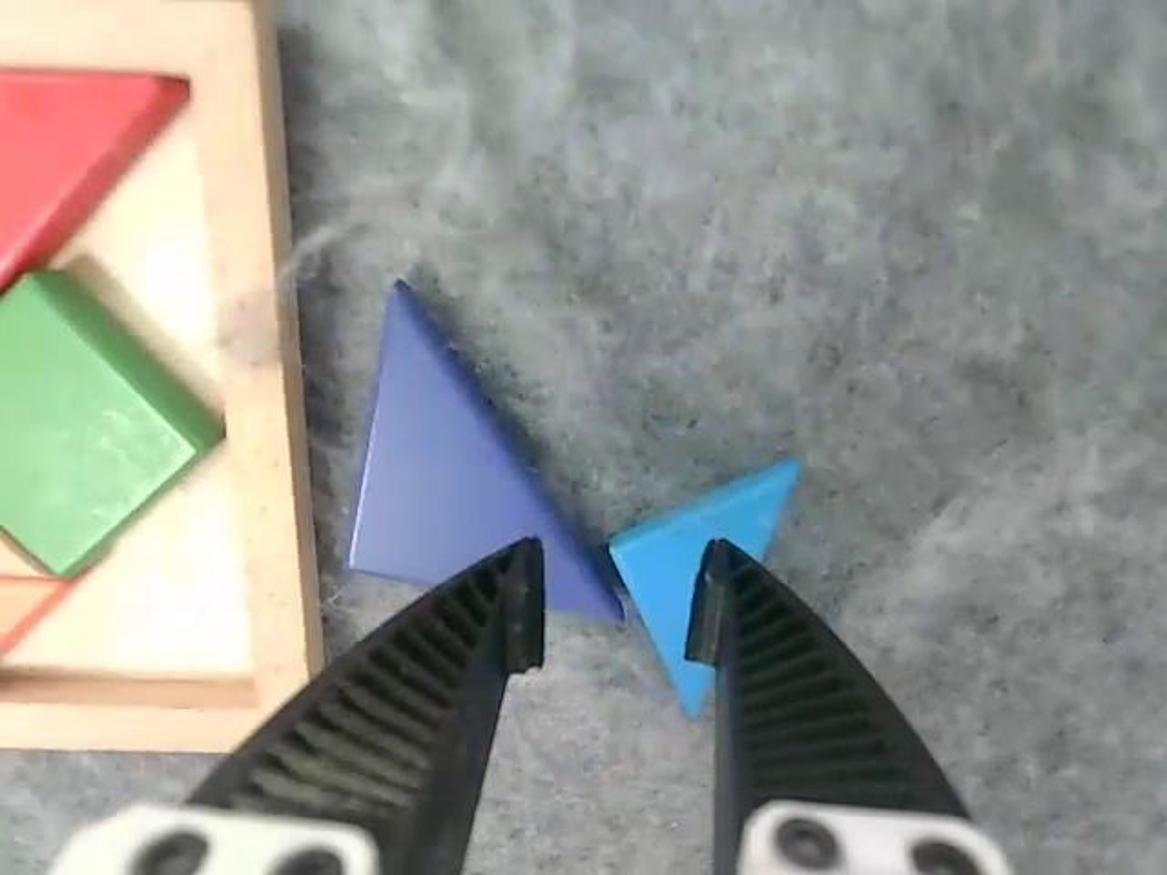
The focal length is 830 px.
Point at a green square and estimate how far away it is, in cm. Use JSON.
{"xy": [99, 427], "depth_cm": 13.0}
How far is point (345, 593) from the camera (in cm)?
15.0
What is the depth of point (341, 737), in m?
0.086
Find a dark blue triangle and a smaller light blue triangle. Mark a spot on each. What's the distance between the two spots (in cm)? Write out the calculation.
Dark blue triangle: pixel (447, 493), depth ≈ 13.6 cm
Smaller light blue triangle: pixel (659, 551), depth ≈ 14.0 cm
Offset in the image plane ≈ 3.7 cm
Depth offset = 14.0 - 13.6 = 0.4 cm
Total distance = √(offset in the image plane² + depth offset²) = √(3.7² + 0.4²) = 3.7 cm
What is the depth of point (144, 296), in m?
0.132
